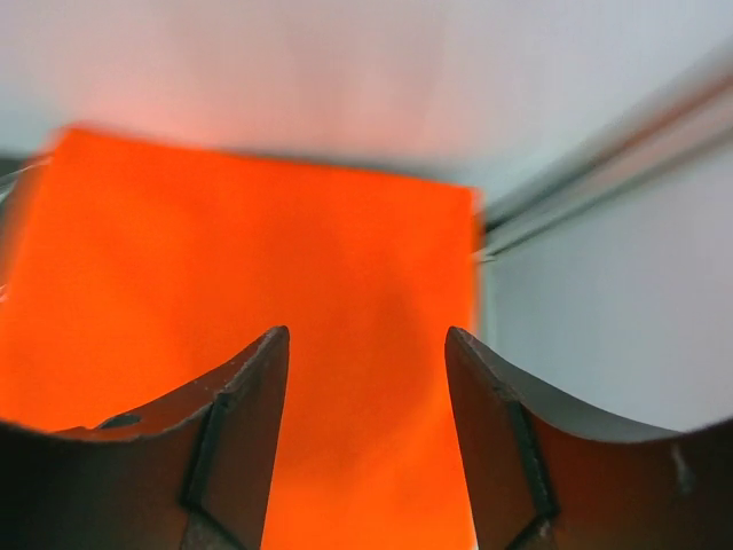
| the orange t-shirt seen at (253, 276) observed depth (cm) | 22.0 |
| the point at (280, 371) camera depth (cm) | 13.3 |
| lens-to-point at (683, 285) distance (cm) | 22.5 |
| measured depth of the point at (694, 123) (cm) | 20.6 |
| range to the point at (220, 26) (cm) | 17.2 |
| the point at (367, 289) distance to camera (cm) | 23.3 |
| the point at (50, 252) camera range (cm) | 19.7 |
